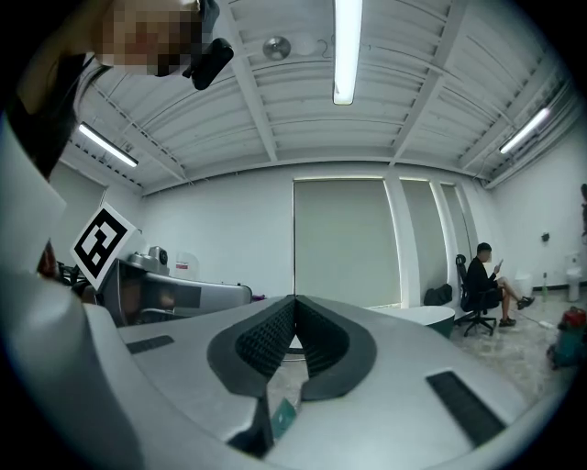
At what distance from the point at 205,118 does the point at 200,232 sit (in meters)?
1.773

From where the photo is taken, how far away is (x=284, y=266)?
182.7cm

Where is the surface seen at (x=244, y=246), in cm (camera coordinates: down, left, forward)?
(23.6, 76.9, 196.5)

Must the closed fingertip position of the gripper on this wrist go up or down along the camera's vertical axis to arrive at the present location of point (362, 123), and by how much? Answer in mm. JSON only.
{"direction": "up", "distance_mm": 1533}

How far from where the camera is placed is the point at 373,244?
1916 mm

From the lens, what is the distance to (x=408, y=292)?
1532mm

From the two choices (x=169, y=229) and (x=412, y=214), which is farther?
(x=169, y=229)

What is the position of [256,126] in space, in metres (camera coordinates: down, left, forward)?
(-1.295, 0.500, 1.453)

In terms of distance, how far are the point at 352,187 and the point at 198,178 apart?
2909 mm

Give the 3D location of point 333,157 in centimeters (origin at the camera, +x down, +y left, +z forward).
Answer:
(-112.5, -56.6, 195.9)

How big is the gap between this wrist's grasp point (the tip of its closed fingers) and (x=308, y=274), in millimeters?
1909

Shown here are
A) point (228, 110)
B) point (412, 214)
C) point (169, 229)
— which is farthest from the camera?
point (169, 229)

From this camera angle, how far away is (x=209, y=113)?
51.55 inches

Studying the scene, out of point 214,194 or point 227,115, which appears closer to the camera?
point 227,115

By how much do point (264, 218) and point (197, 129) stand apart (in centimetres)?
169.7

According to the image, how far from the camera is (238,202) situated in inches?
85.87

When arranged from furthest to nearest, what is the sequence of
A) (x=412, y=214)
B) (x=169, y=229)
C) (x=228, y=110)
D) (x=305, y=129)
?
(x=169, y=229) → (x=412, y=214) → (x=305, y=129) → (x=228, y=110)

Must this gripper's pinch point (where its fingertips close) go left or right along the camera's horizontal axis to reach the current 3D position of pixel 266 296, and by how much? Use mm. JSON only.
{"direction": "left", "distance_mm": 397}

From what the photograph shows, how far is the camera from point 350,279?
1.832 metres

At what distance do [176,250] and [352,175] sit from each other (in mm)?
3429

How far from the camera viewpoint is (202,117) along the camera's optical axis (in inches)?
52.46

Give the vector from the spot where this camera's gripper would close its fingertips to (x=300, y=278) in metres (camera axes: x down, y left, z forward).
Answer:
(0.634, -0.061, 1.809)

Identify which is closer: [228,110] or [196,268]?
[228,110]

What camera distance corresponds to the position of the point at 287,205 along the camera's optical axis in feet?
6.799

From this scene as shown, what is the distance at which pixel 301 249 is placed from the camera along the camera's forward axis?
2.020 metres

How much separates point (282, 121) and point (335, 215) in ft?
5.030

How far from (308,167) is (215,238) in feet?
6.324
